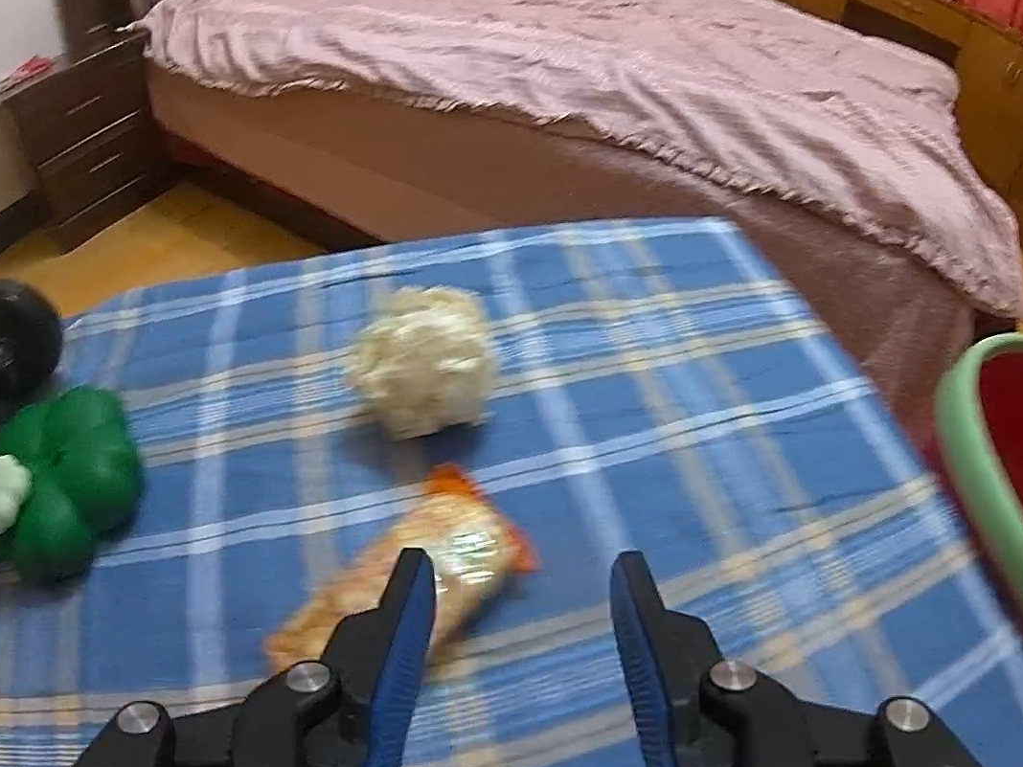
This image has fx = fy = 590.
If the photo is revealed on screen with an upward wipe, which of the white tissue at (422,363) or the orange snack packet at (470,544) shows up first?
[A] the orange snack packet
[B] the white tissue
A
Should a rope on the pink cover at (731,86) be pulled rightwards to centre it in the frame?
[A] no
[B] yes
A
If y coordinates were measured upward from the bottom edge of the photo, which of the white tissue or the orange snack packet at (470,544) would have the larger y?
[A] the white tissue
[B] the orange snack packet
A
